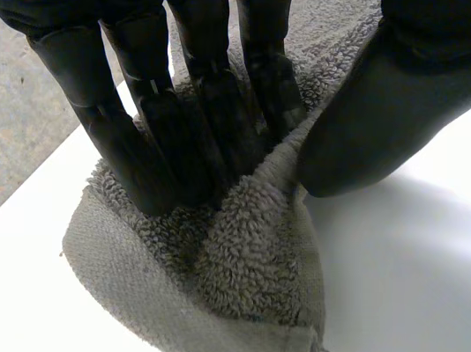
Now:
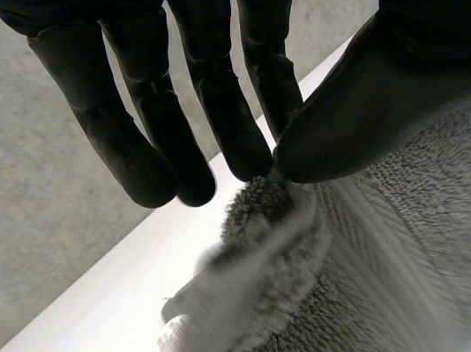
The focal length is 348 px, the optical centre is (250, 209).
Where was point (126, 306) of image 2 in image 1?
[72, 199]
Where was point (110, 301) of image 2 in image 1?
[57, 196]
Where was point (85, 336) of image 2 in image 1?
[33, 231]
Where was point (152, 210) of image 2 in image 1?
hidden
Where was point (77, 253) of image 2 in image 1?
[19, 151]
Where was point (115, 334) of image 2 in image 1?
[61, 226]
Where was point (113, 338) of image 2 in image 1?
[59, 230]
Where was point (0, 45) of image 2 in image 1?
out of view
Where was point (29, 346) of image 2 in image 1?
out of view
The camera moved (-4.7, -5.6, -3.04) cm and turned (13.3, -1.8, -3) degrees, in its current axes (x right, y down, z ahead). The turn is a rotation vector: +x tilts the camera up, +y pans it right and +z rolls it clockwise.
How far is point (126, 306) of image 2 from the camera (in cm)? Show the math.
Same point in image 1: (72, 199)
Lens distortion: small
Without the rotation = (72, 199) rotated by (-13.3, 1.8, 3) degrees = (81, 271)
Shift in x = 81 - 126 = -45 px
Pixels from centre = 81 - 250 = -169 px
Depth = (focal length * move right - pixels from centre * move ahead) / shift = (348 * (-4.7) - (-169) * (-3.04)) / (-45) = (-1635.6 - 513.76) / (-45) = -2149.36 / (-45) = 47.8 cm
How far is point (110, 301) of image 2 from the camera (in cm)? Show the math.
Same point in image 1: (57, 196)
Lens distortion: small
Without the rotation = (57, 196) rotated by (-13.3, 1.8, 3) degrees = (67, 267)
Shift in x = 67 - 110 = -43 px
Pixels from centre = 67 - 250 = -183 px
Depth = (focal length * move right - pixels from centre * move ahead) / shift = (348 * (-4.7) - (-183) * (-3.04)) / (-43) = (-1635.6 - 556.32) / (-43) = -2191.92 / (-43) = 51.0 cm
